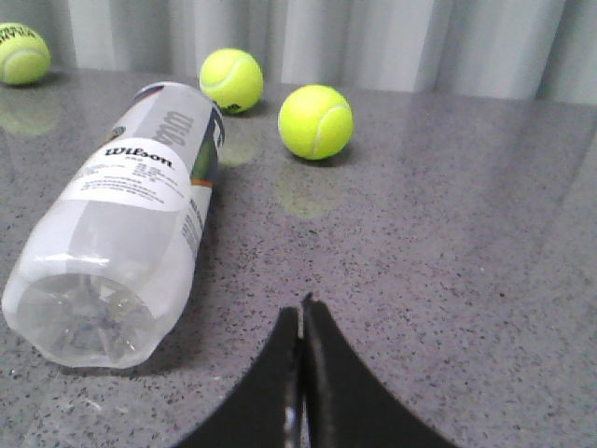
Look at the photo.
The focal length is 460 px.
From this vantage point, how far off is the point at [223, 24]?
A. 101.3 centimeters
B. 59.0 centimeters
B. 59.0 centimeters
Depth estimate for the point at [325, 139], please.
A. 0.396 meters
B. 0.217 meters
A. 0.396 meters
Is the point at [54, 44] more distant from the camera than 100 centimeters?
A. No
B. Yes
A. No
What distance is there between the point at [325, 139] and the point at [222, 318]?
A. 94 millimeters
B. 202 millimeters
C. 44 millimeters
B. 202 millimeters
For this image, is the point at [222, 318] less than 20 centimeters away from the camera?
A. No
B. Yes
A. No
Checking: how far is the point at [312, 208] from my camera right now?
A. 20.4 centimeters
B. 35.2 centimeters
B. 35.2 centimeters
